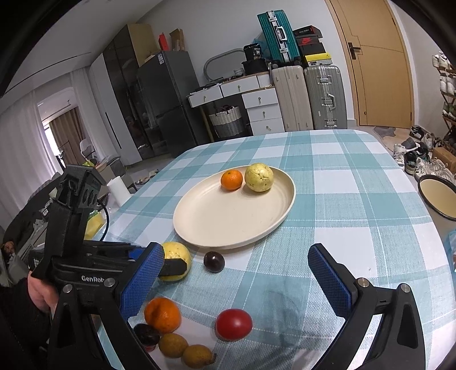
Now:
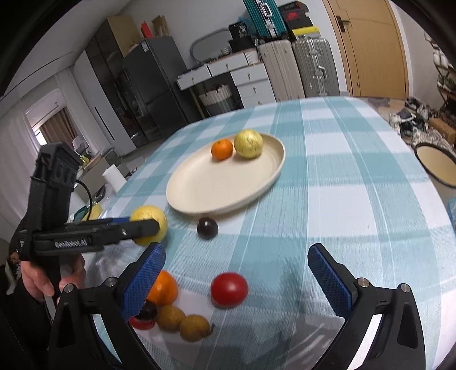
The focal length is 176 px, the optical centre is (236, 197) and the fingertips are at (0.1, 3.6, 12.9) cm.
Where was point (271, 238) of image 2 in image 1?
[276, 277]
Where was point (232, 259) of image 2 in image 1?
[237, 294]
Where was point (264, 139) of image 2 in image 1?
[274, 174]
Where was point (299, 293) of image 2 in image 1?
[299, 331]
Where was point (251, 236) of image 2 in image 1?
[257, 273]
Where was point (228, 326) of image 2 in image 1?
[230, 357]
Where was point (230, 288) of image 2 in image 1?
[235, 323]
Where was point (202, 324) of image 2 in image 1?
[206, 354]
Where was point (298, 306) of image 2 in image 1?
[298, 341]
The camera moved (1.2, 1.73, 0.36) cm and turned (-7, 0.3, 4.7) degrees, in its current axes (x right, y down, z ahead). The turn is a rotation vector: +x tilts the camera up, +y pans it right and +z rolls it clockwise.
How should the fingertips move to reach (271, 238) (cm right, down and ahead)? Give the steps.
Match in image 1: (276, 277)
Lens distortion: too large to triangulate
Depth by eye ≈ 17.1 cm
Right of the camera ≈ 3.5 cm
Down from the camera ≈ 4.2 cm
Offset = (right, down, depth) - fingertips = (3.5, 4.2, 17.1) - (0.1, 3.6, 12.9) = (3.4, 0.6, 4.2) cm
Would closing now pinch that exact spot? no
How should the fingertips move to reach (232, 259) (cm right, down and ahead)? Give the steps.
Match in image 1: (237, 294)
Lens distortion: too large to triangulate
Depth by eye ≈ 16.9 cm
Right of the camera ≈ -0.4 cm
Down from the camera ≈ 6.3 cm
Offset = (right, down, depth) - fingertips = (-0.4, 6.3, 16.9) - (0.1, 3.6, 12.9) = (-0.5, 2.7, 4.0) cm
Would closing now pinch that exact spot? no
